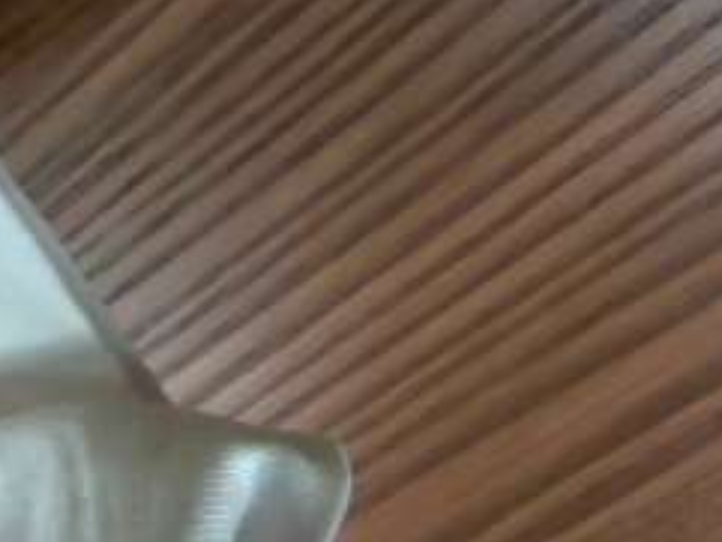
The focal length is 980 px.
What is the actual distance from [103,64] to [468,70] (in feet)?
0.182

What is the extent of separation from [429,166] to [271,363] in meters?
0.047

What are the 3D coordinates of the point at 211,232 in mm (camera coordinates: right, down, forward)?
(-25, -6, 159)

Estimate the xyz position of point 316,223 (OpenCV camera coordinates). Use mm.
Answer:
(-8, -8, 162)

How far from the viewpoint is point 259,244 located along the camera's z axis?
0.533ft

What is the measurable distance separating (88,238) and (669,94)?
0.096 m

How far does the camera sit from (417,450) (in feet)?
0.646

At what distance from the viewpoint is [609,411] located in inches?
7.86

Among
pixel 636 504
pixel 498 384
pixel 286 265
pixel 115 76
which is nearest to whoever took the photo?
pixel 115 76

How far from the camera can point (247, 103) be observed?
0.148 m

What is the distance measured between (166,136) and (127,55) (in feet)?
0.047

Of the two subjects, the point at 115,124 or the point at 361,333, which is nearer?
the point at 115,124

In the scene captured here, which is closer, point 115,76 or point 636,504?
point 115,76

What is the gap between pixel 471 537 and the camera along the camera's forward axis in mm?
214

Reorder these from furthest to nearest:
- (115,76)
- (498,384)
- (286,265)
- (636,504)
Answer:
(636,504) → (498,384) → (286,265) → (115,76)

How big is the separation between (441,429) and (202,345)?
0.052 m

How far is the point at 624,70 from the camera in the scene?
158 millimetres

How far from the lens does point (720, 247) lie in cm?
18.2

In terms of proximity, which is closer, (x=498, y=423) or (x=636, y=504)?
(x=498, y=423)

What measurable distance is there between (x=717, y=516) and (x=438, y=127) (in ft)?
0.395

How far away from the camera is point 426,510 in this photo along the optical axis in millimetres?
207

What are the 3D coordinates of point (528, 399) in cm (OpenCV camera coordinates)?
(3.1, 2.5, 19.4)

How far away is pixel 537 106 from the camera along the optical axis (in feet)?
0.519
